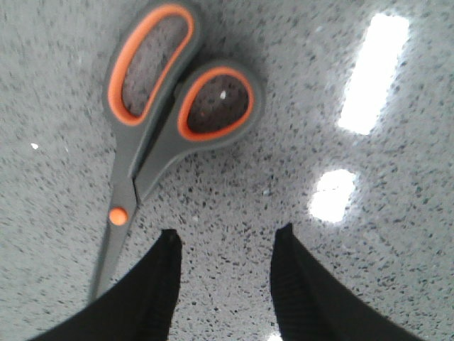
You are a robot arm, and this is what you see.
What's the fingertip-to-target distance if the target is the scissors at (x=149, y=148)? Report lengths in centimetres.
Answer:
8.8 cm.
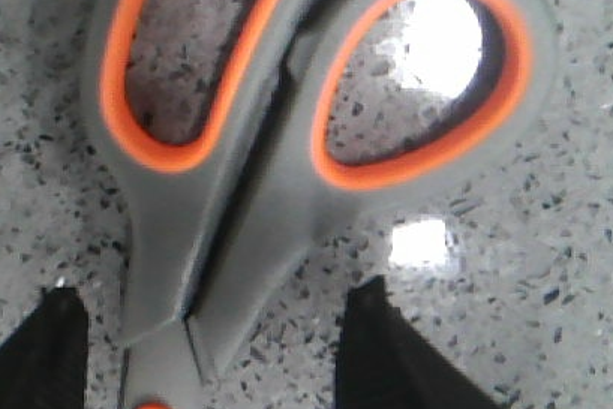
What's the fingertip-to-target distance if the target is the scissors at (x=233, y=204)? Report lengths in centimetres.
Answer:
2.9 cm.
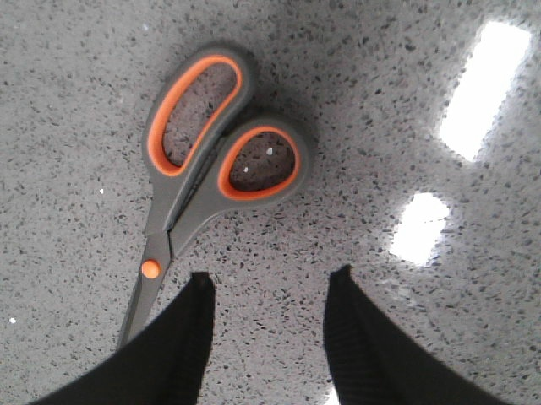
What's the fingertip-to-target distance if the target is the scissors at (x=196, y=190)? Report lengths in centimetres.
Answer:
9.8 cm.
